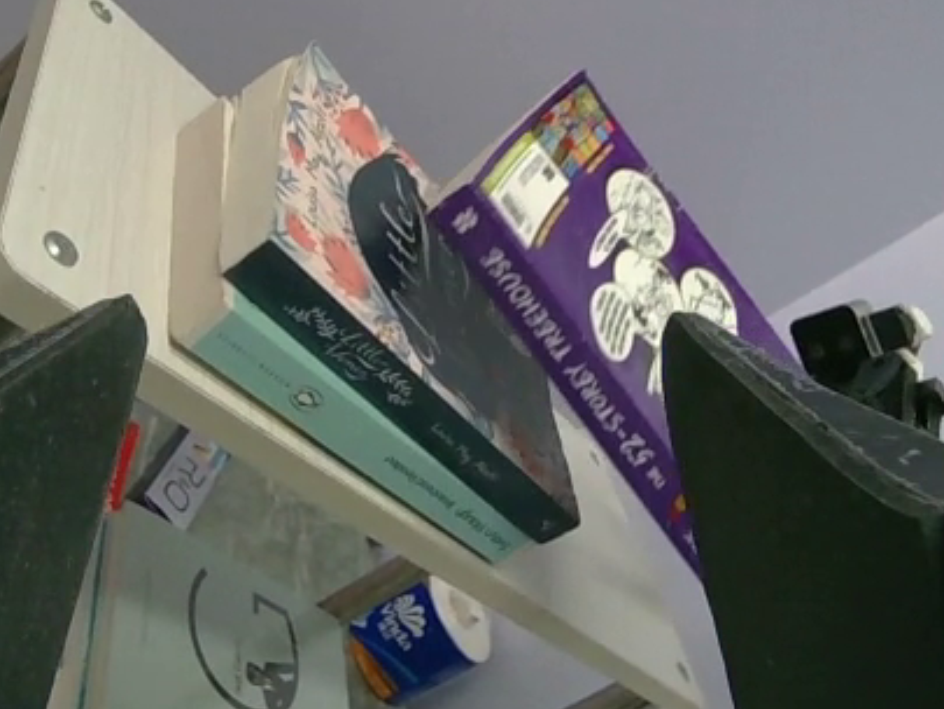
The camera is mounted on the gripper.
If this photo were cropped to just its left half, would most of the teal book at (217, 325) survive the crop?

yes

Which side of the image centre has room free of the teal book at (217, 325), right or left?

right

